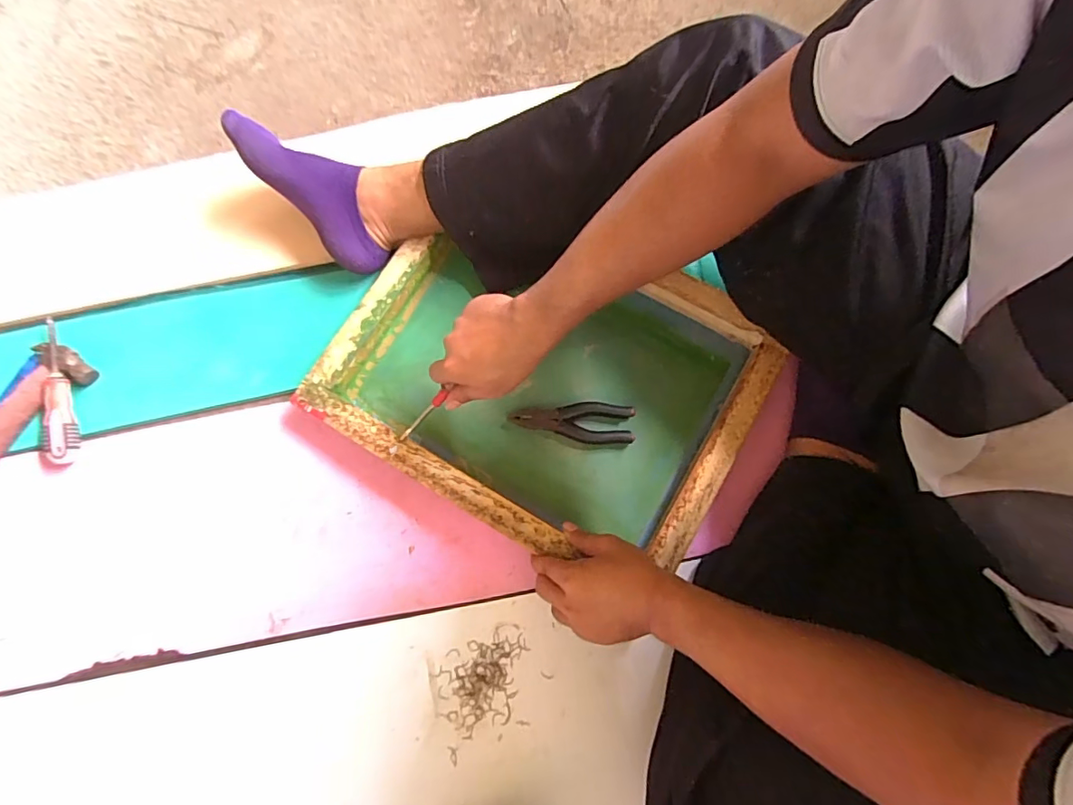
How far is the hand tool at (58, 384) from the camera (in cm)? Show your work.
Edge pixels: (53, 320), (52, 466)
Real span parallel to the image plane ~ 18.4 cm
Apparent span = sqrt((53 - 52)**2 + (466 - 320)**2) = 146 px
Focal length ~ 510 px
Depth = focal length * real span / apparent span = 510 * 18.4 / 146 = 64.3 cm
